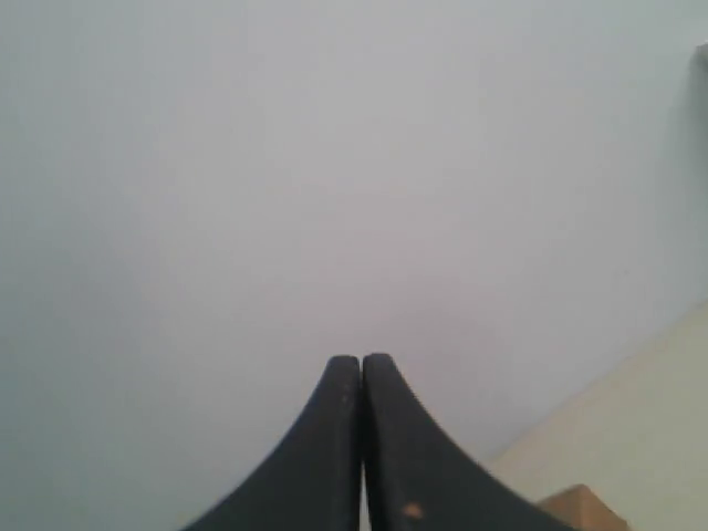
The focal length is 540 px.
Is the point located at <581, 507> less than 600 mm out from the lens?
yep

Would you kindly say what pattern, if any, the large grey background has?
Plain, with no clear pattern

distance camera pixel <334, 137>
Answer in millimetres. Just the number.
674

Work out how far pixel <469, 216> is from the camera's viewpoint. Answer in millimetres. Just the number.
666

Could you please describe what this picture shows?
It is a blurry view of two dark gripper fingers at the bottom, with a plain grey background, a pale beige surface and a partly visible brown object at the lower right.

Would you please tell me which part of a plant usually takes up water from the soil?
The roots usually take up water from the soil.

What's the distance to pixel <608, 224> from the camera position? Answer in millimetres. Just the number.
636

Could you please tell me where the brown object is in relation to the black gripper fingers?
The brown object is next to the black gripper fingers, on their right.

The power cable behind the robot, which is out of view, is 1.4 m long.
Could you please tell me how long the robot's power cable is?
The power cable is 1.4 m long.

